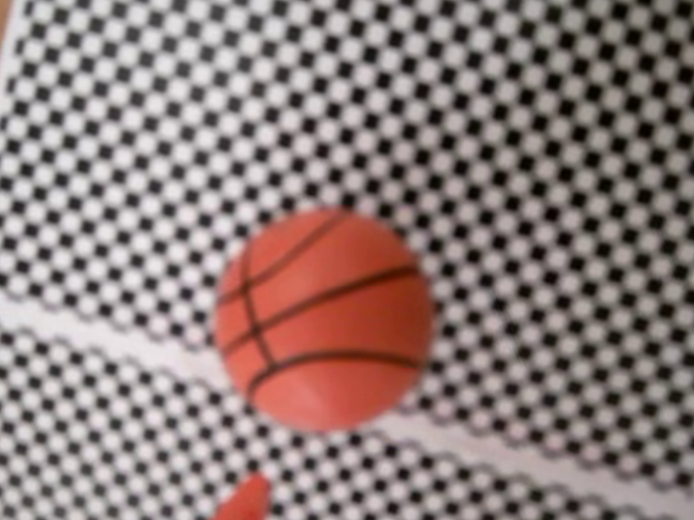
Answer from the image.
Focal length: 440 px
Kindly provide the distance between pixel (x=83, y=343) and pixel (x=684, y=65). In m, please.
Answer: Best guess: 0.220 m.
What distance separates the basketball from the camera (m)?
Answer: It's 0.092 m away.
Checking: how far is pixel (x=633, y=369) from my camera right now (m)?
Answer: It's 0.157 m away.
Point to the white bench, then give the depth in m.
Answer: This image doesn't seem to have a white bench in it.
